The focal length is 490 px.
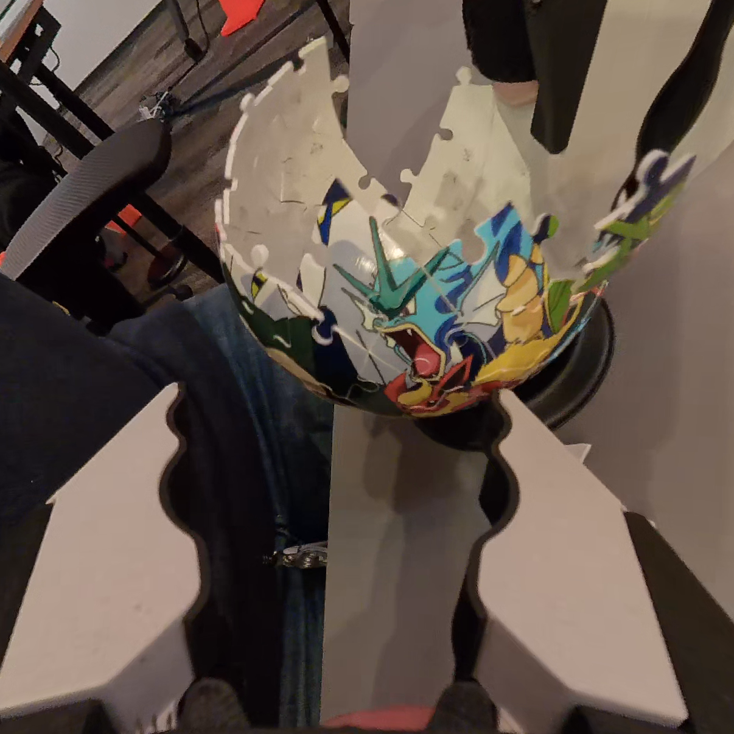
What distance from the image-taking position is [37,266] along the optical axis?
0.411 metres

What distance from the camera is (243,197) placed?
0.527ft

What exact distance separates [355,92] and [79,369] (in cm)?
31.5

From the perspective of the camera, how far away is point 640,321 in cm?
19.8

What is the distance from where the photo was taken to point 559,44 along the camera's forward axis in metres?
0.122

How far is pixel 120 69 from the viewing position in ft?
13.179

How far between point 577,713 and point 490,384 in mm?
94

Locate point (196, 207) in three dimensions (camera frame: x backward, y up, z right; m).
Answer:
(-2.294, 0.699, -0.782)

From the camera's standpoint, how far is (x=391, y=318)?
0.409 feet

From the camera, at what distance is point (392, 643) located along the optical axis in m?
0.176

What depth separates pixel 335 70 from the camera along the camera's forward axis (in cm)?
173.7

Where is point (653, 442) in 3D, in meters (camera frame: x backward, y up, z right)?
(-0.172, -0.027, 0.097)

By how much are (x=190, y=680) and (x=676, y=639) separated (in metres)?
0.069

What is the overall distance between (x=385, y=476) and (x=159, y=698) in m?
0.162

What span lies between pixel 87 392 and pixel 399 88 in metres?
0.305

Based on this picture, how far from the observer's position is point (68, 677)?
0.177ft

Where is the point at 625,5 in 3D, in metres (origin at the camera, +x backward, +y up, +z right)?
(-0.120, 0.075, 0.054)
